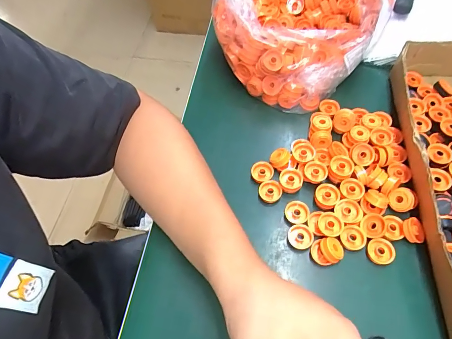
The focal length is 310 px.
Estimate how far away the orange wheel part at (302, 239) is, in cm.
32.9
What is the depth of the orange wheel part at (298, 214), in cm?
34.3
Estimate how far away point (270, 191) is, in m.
0.352
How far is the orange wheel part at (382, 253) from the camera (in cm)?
31.9
